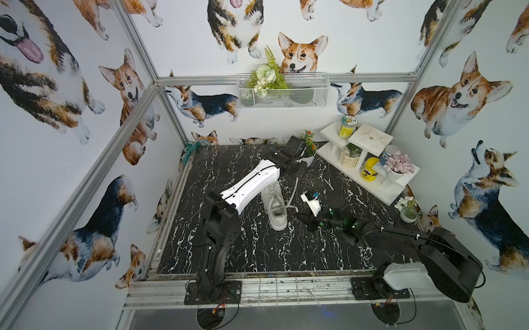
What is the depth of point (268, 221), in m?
0.928
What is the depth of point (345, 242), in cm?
86.9
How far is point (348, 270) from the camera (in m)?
0.808
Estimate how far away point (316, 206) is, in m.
0.751
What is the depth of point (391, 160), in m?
0.822
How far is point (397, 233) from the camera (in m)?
0.542
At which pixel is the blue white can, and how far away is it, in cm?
(389, 151), 87.0 cm
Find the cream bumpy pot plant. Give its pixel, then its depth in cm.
(348, 157), 105.5 cm
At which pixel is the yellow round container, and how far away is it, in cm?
(367, 174), 100.9 cm
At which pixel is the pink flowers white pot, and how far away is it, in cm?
(399, 164), 80.4 cm
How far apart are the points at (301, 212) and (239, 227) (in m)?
0.314
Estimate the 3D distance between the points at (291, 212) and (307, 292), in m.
0.321
